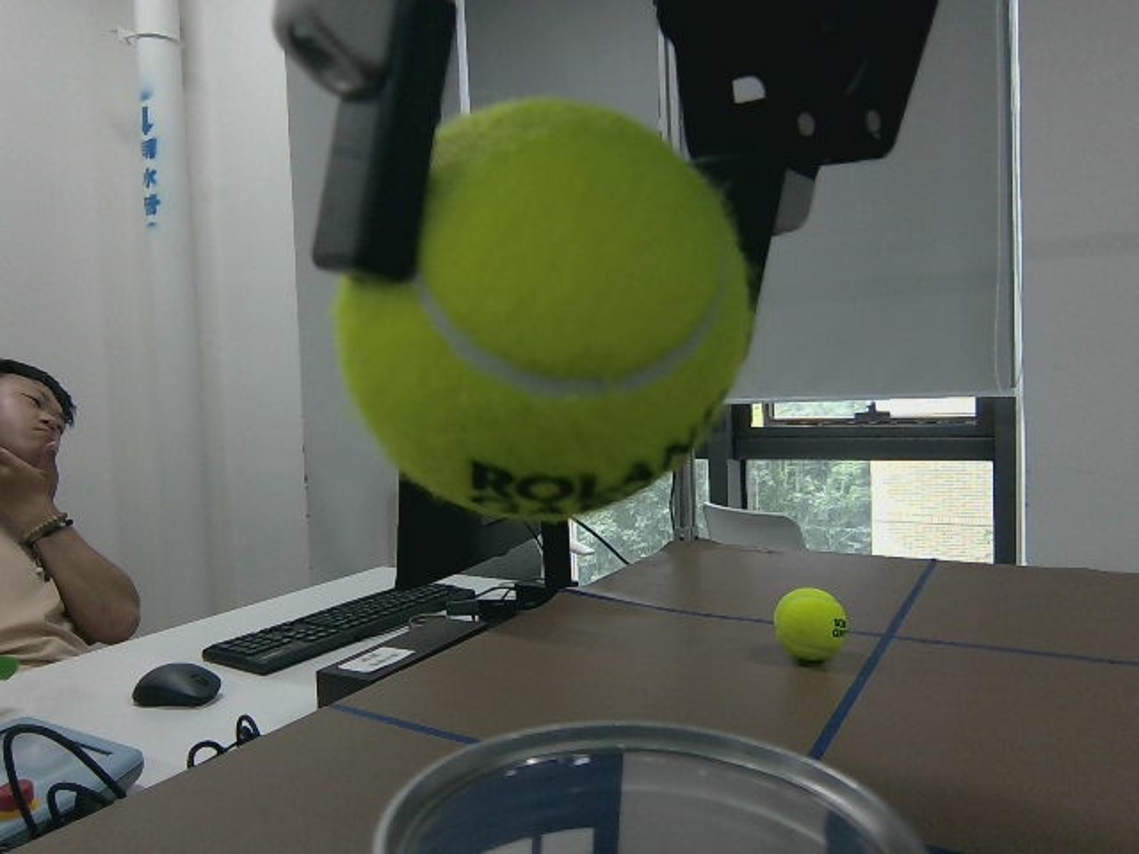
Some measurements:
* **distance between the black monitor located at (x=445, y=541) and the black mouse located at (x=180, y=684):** 14.3 in
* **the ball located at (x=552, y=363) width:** 2.1 in
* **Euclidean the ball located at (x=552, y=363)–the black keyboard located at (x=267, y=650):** 46.3 in
